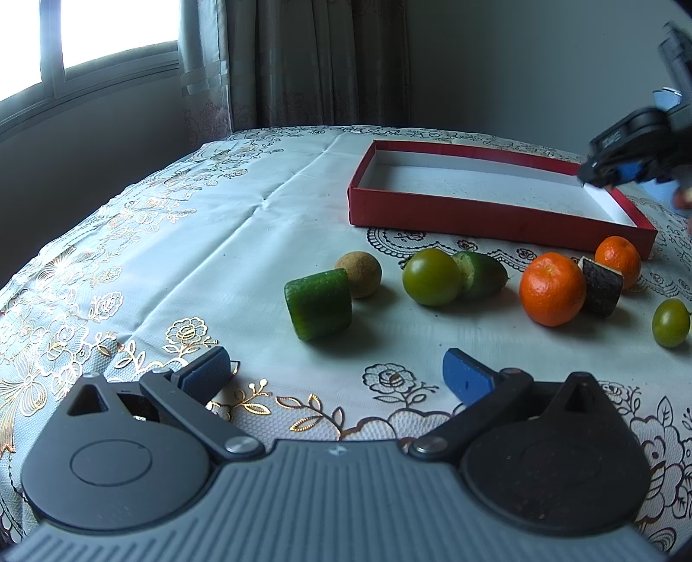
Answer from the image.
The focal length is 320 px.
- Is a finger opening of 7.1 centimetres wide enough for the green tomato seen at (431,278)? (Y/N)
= Y.
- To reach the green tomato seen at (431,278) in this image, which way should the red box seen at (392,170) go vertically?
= down
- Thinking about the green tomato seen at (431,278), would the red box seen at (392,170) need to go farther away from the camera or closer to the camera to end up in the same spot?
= closer
